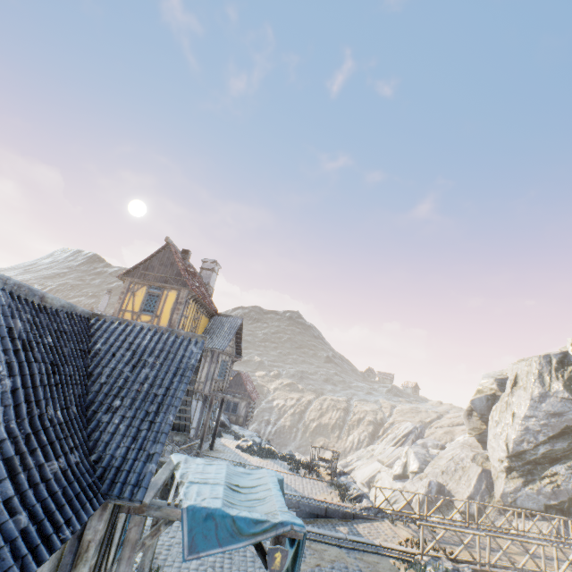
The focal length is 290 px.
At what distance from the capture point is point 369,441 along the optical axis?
55812 mm

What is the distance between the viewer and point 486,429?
113ft

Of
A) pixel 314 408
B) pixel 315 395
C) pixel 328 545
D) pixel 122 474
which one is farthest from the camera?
pixel 315 395

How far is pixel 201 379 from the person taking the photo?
2003cm

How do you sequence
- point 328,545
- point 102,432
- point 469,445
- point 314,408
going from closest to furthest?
point 102,432 < point 328,545 < point 469,445 < point 314,408

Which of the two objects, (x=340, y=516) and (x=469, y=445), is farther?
(x=469, y=445)

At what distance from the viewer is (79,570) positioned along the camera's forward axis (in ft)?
15.3

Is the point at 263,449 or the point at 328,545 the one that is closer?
the point at 328,545

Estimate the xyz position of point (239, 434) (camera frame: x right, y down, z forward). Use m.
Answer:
(-4.44, 14.35, 27.58)

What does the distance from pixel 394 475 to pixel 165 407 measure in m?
43.3

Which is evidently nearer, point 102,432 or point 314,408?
point 102,432

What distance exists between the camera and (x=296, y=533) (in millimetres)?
5699

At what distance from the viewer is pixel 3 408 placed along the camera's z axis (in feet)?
12.4

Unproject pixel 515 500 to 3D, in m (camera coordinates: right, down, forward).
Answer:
(20.34, 19.07, 25.38)

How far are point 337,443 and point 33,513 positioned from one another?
6132 centimetres

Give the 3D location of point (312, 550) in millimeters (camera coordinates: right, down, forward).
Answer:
(995, 9963, 10789)

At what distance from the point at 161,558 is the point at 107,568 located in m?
3.97

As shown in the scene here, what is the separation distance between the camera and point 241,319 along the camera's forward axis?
23172 millimetres

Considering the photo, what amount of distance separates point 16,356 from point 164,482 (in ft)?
14.4

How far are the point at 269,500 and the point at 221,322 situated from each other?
17.2 meters

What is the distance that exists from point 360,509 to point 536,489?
67.0ft

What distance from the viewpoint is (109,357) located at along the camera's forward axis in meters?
6.66

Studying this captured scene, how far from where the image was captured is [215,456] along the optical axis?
19859 mm
